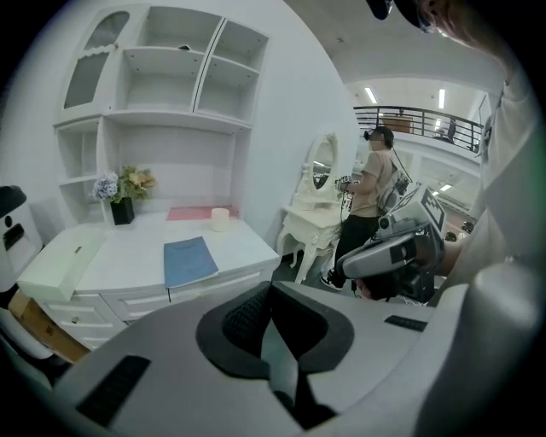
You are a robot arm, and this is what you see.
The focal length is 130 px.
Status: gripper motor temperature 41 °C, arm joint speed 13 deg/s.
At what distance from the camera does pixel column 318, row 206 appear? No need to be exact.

About 139cm

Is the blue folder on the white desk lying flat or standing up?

The blue folder is lying flat on the desk.

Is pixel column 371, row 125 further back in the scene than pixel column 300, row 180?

Yes

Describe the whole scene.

A white desk with shelves above it stands against a pale wall, holding flowers in a dark pot, a blue folder and a few other items. To the right, a person wearing headgear stands near an ornate white dressing table with a mirror, and an upper level with a railing is visible behind. Parts of robotic equipment fill the foreground.

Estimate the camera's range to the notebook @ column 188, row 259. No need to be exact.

About 36cm

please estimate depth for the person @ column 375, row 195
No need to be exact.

About 92cm

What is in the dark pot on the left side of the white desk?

A bunch of flowers

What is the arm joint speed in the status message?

The arm joint speed is 13 deg/s.

